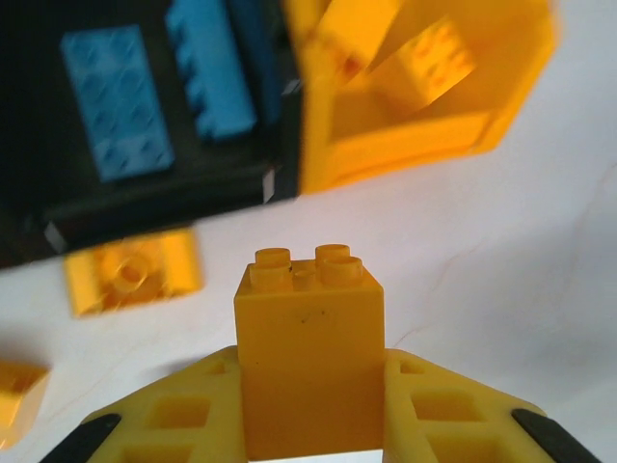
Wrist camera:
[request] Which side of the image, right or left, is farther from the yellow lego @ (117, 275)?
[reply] right
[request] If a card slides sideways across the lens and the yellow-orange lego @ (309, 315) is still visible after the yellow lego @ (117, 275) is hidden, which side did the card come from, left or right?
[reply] left
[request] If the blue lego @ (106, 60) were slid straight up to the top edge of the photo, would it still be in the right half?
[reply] no
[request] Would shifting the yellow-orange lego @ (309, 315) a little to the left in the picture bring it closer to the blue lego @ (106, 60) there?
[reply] yes
